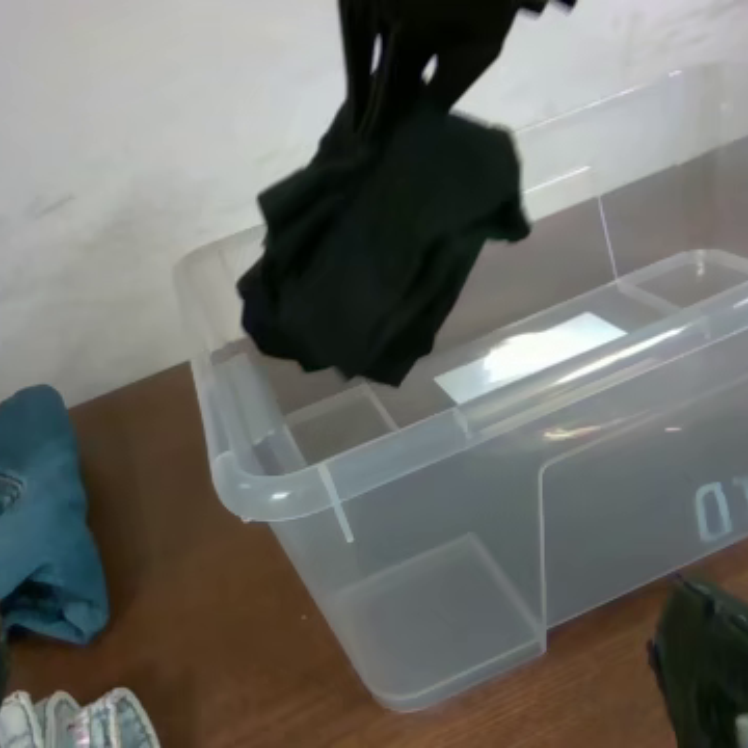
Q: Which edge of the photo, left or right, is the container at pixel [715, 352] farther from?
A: Left
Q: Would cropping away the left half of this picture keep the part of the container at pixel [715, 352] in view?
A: Yes
